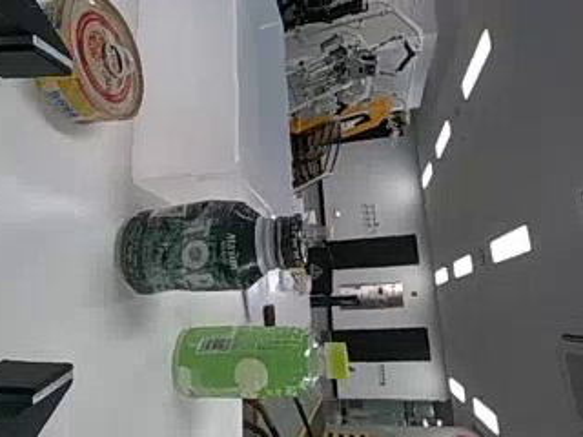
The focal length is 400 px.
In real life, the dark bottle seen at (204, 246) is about 13.4 cm long.
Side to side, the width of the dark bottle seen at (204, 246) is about 6.4 cm.
